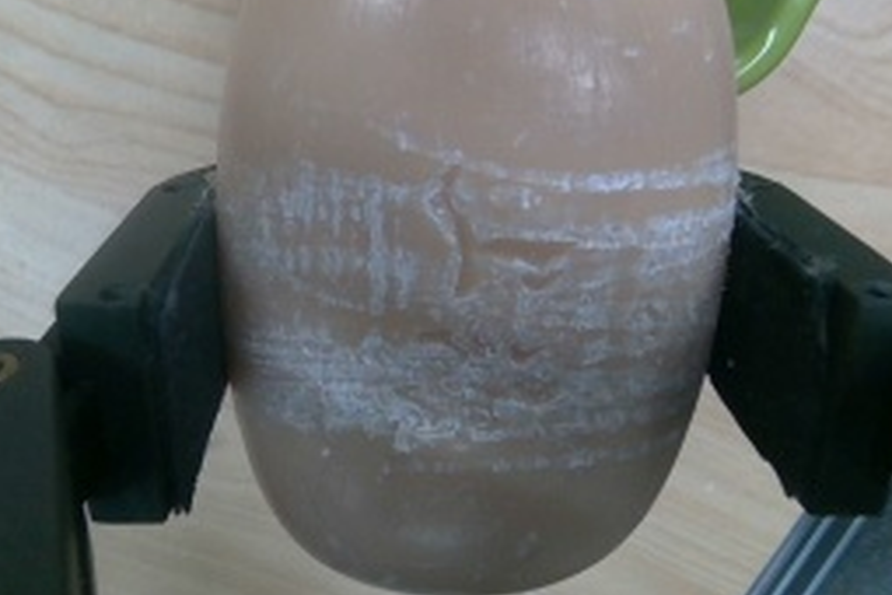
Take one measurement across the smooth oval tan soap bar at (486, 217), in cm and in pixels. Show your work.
True size ≈ 5.4 cm
Endpoints: (218, 217), (732, 217)
Size in pixels = 732 − 218 = 514 px
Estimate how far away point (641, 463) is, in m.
0.082
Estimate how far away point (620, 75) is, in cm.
6.9
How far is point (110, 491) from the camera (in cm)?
7.2
